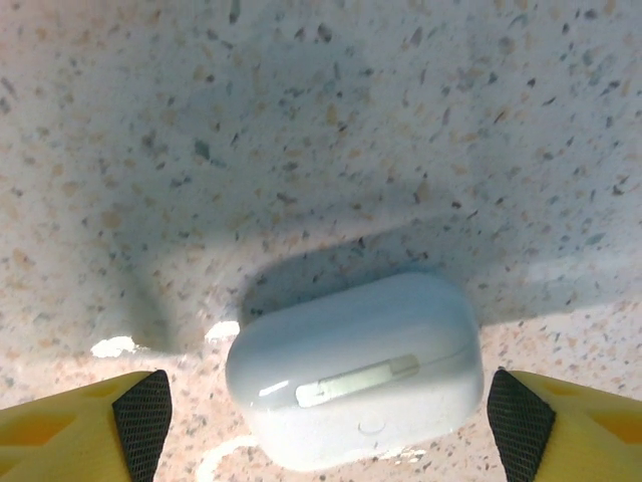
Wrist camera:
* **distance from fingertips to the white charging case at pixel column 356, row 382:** 1 centimetre.
